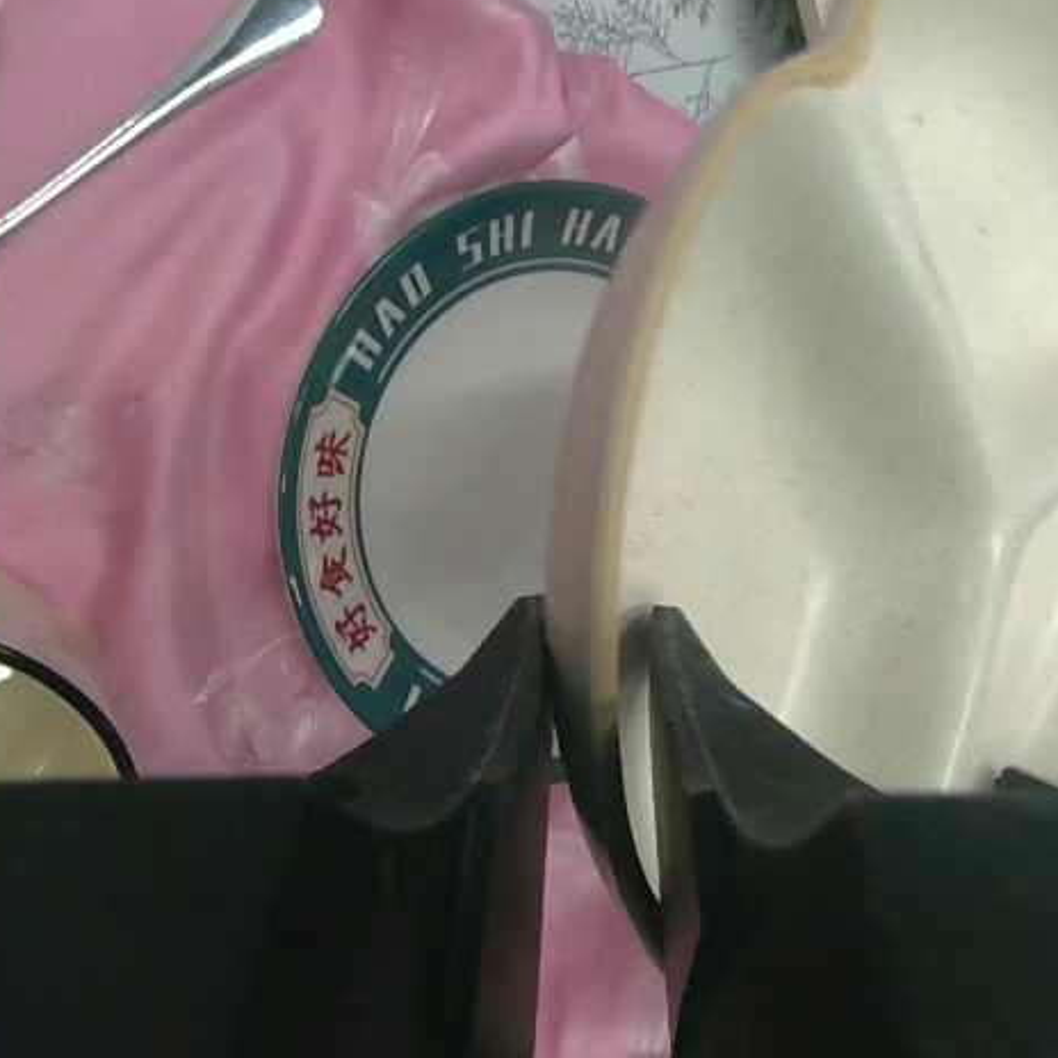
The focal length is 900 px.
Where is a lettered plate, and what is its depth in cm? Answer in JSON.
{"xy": [422, 448], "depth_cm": 27.8}
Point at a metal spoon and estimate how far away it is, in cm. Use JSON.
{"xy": [279, 14], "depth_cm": 24.0}
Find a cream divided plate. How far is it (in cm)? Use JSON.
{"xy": [883, 432], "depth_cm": 17.0}
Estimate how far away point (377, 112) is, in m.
0.254
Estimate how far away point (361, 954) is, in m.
0.042
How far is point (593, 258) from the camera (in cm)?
29.7
